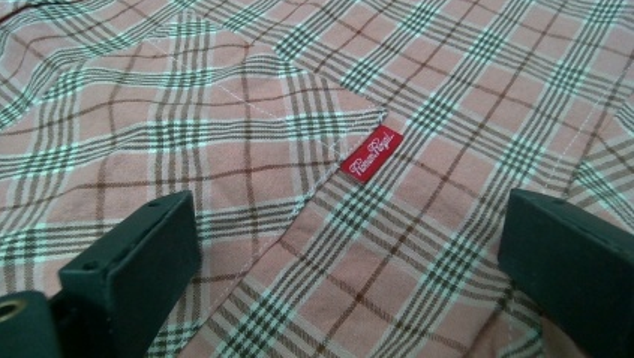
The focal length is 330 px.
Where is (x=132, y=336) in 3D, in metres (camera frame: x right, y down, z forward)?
(-0.032, 0.028, 0.057)

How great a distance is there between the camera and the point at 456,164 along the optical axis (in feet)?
0.348

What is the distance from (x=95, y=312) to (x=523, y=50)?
16.3 centimetres

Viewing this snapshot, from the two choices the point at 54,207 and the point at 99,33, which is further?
the point at 99,33

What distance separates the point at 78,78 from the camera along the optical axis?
0.396 feet

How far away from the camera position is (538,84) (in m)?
0.123

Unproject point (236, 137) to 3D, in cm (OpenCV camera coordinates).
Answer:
(-2.7, -1.4, 10.9)

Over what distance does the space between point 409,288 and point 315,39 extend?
10.4cm

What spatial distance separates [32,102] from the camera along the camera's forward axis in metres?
0.120

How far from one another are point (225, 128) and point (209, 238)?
3.8 centimetres

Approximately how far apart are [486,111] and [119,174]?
12.6 centimetres

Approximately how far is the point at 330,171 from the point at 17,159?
105 mm

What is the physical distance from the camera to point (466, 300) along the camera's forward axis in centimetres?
8.6

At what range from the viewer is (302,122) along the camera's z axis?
0.114 metres

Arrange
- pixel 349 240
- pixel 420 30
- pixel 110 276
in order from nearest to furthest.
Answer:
pixel 110 276 → pixel 349 240 → pixel 420 30

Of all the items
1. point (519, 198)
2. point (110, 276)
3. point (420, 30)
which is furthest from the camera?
point (420, 30)

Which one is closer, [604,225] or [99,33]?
[604,225]

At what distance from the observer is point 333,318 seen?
0.279 feet

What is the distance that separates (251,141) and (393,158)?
47mm

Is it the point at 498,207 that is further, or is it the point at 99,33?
the point at 99,33

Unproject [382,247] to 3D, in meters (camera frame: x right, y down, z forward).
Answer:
(0.019, 0.020, 0.093)

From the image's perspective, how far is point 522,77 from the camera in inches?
4.92

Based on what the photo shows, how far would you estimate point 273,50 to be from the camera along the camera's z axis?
0.437ft
